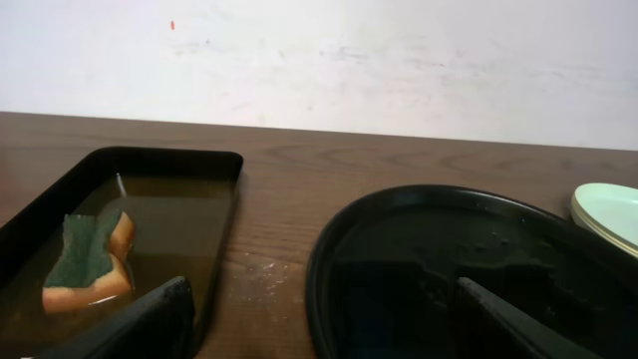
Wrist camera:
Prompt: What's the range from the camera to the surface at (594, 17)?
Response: 0.534 metres

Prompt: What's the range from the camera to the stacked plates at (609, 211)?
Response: 0.445 metres

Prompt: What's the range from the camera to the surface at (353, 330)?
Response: 0.265 metres

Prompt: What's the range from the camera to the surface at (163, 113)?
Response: 0.578 metres

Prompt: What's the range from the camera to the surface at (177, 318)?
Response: 0.090 metres

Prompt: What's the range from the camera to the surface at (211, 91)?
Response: 0.561 metres

